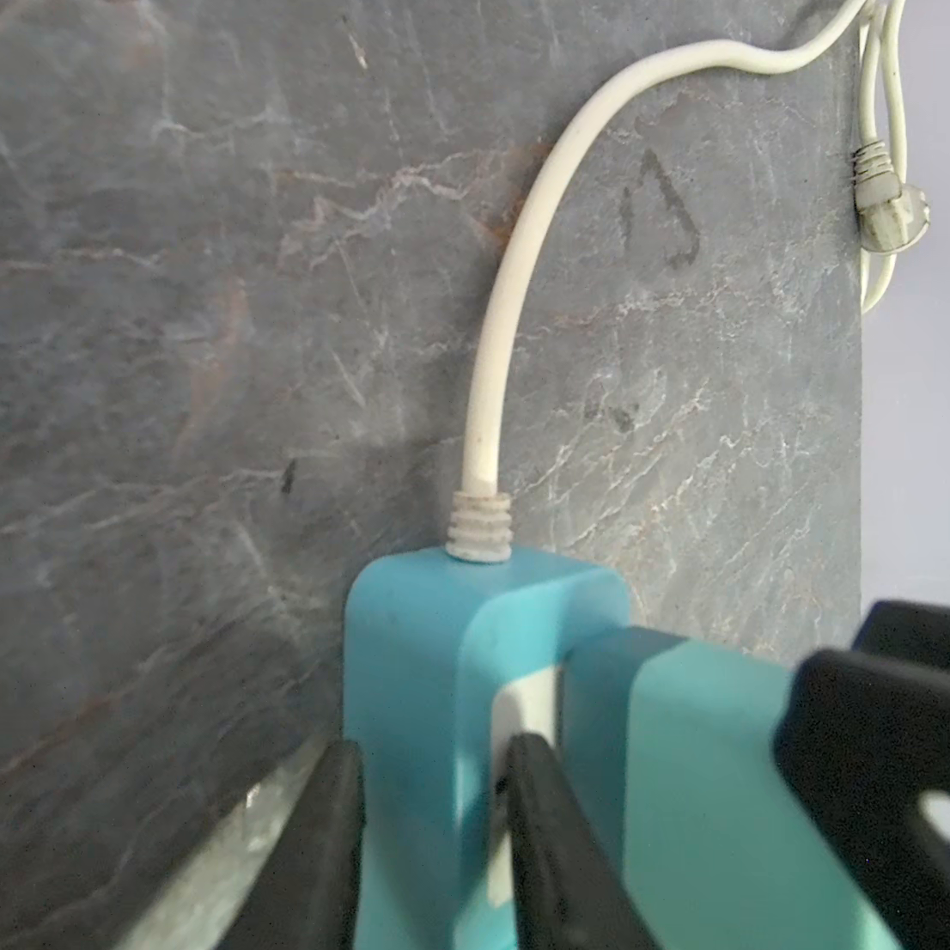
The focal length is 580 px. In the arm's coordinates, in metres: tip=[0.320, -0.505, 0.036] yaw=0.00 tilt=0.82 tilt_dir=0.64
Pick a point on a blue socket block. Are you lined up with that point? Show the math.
Blue socket block: at (417, 652)
Spot straight below the gripper: (415, 778)
Error right in the picture ≈ 0.000 m
Error up in the picture ≈ 0.020 m
Picture right, in the arm's axes = (cos(yaw), sin(yaw)) = (cos(0.00), sin(0.00)) = (1.000, 0.000)
Picture up, in the arm's axes = (-sin(yaw), cos(yaw)) = (0.000, 1.000)
Move = error right × picture right + error up × picture up = 0.000 × (1.000, 0.000) + 0.020 × (0.000, 1.000) = (0.000, 0.020) m
Target = tip + move = (0.320, -0.505) + (0.000, 0.020) = (0.320, -0.485) m
Length of the move = √(0.000² + 0.020²) = 0.02000 m
Lined up (within 0.02 m)? 0.02000 ≥ 0.02, so no
